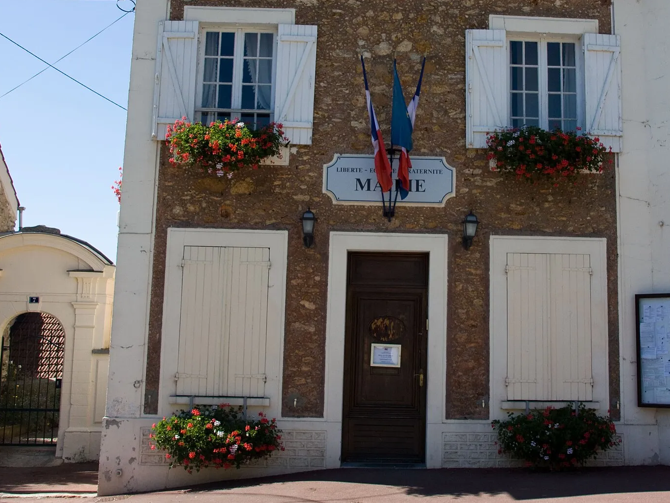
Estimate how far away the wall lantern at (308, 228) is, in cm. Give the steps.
Opposite edges: (310, 208), (304, 246)
Physical span ≈ 39.4 cm
Span in the image = sqrt((310 - 304)^2 + (246 - 208)^2) = 38 px
Focal length ≈ 850 px
Distance = focal length * physical span / span in the image = 850 * 39.4 / 38 = 881.3 cm
